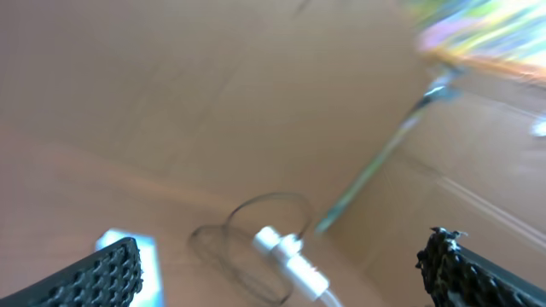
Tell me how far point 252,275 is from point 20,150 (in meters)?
0.450

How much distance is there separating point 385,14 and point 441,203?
63.6 centimetres

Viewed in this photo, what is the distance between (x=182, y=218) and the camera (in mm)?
563

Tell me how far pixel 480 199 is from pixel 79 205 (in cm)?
104.8

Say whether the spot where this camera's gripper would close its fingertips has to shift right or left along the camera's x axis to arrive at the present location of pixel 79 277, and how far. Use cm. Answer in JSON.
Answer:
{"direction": "left", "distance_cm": 4.5}

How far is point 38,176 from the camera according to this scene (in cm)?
41.5

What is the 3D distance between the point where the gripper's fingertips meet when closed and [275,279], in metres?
0.541

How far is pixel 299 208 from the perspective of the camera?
101.7 centimetres

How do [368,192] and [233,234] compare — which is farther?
[368,192]

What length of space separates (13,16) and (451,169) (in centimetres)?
116.8

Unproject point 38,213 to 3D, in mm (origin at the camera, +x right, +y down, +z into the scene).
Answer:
(-307, 78, 359)

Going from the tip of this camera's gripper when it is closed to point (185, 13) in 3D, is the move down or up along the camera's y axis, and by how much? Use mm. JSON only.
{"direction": "up", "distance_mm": 303}

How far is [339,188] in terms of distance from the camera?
108.5 cm

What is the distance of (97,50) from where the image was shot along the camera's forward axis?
1.589ft

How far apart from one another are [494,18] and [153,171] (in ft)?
4.143

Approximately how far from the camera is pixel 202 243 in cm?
53.1

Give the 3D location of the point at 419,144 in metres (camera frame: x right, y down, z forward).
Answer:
(0.558, -0.037, 1.059)

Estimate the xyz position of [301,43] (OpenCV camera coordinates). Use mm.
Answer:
(69, -275, 690)

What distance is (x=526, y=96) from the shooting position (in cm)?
88.7

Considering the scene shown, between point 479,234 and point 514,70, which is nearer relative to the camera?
point 479,234

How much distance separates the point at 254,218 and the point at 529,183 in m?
0.809

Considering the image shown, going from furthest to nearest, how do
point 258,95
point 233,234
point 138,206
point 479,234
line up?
point 479,234
point 258,95
point 233,234
point 138,206

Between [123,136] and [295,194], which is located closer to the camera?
[123,136]

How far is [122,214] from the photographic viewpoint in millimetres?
460

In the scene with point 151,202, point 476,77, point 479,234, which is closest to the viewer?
point 151,202

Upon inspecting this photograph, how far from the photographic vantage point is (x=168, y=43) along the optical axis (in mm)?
535

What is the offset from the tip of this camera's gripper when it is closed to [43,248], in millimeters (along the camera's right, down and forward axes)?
(-269, 77, 227)
